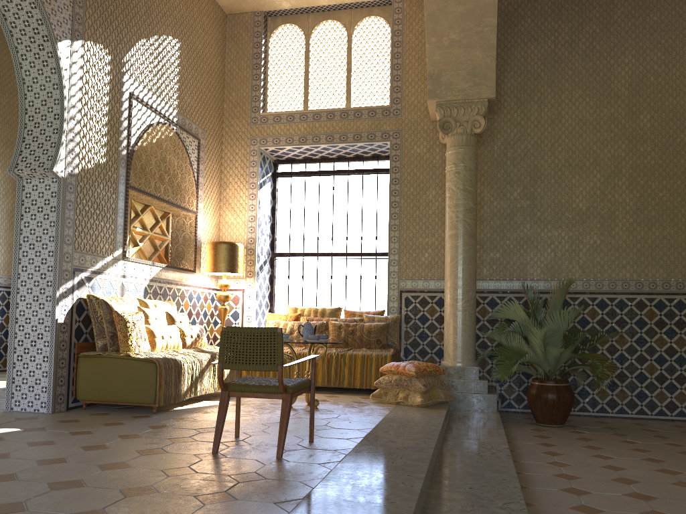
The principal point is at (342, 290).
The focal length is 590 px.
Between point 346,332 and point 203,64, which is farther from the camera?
point 203,64

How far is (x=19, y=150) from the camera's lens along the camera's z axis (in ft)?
26.0

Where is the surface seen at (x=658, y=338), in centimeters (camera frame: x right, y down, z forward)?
(573, 88, 1076)

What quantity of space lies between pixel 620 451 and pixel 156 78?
9294 mm

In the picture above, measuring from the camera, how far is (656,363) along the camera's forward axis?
1075 cm

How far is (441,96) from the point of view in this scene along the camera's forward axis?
10.8m

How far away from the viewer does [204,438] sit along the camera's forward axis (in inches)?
248

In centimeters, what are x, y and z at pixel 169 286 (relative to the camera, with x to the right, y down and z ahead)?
(-313, -6, 1067)

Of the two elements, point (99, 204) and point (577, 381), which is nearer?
point (99, 204)

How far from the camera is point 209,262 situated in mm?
11572

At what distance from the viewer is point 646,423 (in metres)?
10.3

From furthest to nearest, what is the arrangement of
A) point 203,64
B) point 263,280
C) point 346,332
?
point 263,280 > point 203,64 > point 346,332

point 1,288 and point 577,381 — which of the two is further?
point 1,288

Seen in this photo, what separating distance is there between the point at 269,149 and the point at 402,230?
11.3ft

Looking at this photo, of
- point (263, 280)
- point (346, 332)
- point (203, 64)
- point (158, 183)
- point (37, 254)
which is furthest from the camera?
point (263, 280)

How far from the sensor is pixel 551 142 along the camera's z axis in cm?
1137

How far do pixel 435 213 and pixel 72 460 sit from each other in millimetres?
8360

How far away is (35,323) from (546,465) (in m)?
6.71

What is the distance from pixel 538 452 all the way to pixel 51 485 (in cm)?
580

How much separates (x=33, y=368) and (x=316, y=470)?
4.74m

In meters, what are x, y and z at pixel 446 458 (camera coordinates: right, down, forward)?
(1.13, 1.83, 6.46)

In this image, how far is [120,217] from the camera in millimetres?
9203

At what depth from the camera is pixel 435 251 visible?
11733 millimetres
